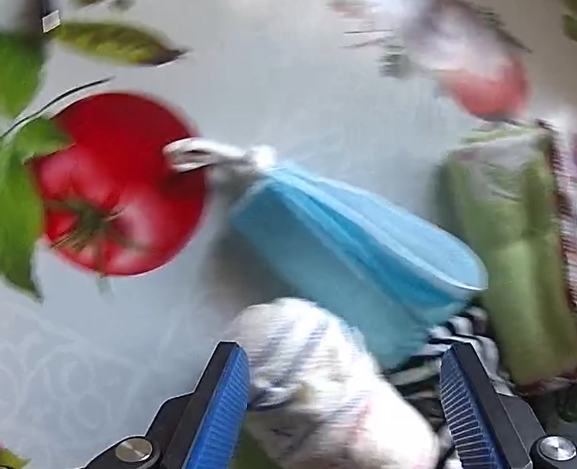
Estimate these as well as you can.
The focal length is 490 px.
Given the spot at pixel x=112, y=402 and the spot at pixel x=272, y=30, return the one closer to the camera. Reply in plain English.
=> Closer: the spot at pixel x=112, y=402
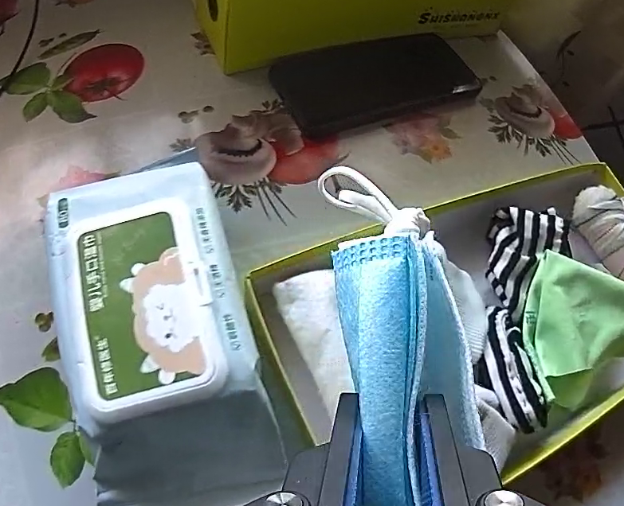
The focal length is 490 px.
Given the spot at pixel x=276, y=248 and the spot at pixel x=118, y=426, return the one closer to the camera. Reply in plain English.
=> Closer: the spot at pixel x=118, y=426
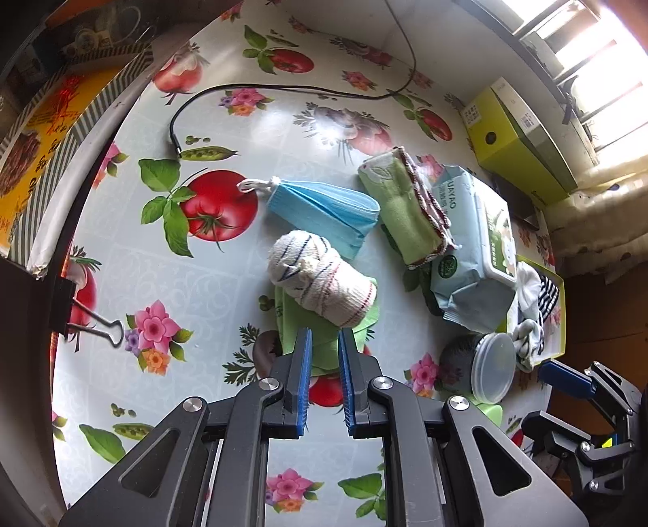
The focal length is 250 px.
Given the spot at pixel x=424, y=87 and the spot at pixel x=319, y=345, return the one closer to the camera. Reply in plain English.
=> Closer: the spot at pixel x=319, y=345
